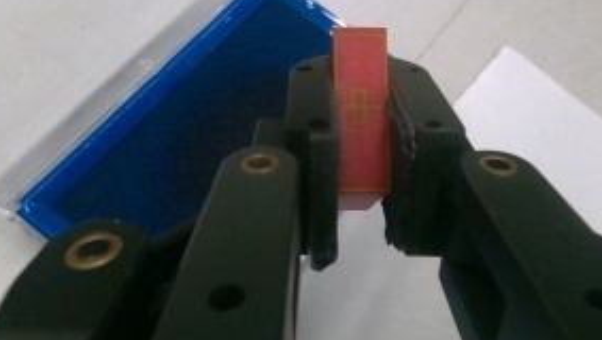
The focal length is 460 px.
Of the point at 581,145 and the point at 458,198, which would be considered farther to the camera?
the point at 581,145

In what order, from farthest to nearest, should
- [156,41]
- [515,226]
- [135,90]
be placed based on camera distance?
[156,41]
[135,90]
[515,226]

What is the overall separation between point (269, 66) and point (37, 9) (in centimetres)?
10.1

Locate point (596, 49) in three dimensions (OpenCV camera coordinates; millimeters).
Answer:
(147, -60, 219)

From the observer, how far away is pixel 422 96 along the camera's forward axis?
9.5 cm

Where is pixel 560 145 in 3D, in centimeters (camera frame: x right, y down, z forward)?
(11.6, -1.1, 20.0)

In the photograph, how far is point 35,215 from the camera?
6.04 inches

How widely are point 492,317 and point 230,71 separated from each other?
0.134m

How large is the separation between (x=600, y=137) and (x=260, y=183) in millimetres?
194

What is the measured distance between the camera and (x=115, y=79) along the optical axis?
18.6cm

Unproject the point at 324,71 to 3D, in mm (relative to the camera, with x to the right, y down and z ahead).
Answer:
(6, -23, 108)

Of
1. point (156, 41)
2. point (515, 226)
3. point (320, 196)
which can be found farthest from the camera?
point (156, 41)

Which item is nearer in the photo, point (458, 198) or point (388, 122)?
point (458, 198)

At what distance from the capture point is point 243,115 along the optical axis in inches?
6.79

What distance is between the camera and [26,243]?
166 millimetres

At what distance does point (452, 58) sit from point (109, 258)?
0.183m

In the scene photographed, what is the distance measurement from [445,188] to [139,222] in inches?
4.28

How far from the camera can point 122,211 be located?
0.158 metres

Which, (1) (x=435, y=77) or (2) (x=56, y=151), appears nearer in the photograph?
(2) (x=56, y=151)

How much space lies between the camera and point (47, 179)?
0.510 ft

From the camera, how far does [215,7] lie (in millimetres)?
201

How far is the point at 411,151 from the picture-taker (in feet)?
0.278

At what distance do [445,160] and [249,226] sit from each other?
39 millimetres
